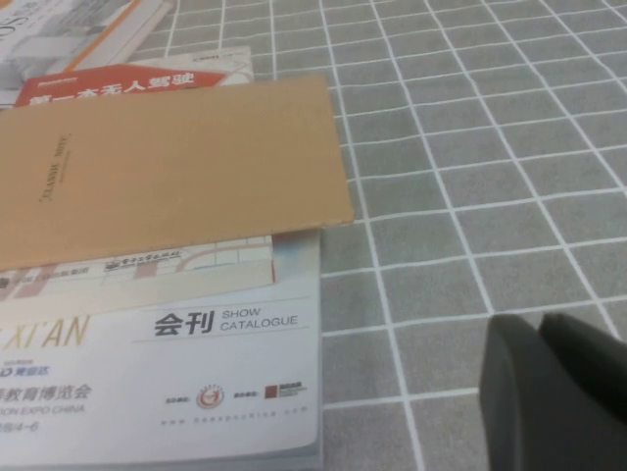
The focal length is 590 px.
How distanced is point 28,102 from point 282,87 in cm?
19.3

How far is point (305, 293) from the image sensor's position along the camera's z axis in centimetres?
26.7

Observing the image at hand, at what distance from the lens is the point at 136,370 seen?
247mm

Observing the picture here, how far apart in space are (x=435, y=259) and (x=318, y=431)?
11.1 centimetres

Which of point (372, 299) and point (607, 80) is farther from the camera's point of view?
point (607, 80)

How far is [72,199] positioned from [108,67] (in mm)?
175

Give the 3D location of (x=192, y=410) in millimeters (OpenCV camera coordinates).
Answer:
(-44, 65, 231)

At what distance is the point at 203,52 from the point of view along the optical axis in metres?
0.457

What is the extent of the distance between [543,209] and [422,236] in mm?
64

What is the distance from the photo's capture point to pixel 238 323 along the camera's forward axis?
258 millimetres

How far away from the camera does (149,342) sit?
256 millimetres

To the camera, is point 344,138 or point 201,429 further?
point 344,138

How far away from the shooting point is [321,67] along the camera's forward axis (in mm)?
453

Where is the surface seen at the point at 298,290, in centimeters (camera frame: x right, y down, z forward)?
(-0.3, 2.2, 26.8)

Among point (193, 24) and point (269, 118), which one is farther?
point (193, 24)

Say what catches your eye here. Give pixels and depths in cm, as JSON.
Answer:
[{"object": "catalogue", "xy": [167, 384], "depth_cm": 24.0}]

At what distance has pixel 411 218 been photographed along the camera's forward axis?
12.47 inches

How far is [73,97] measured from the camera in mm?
418
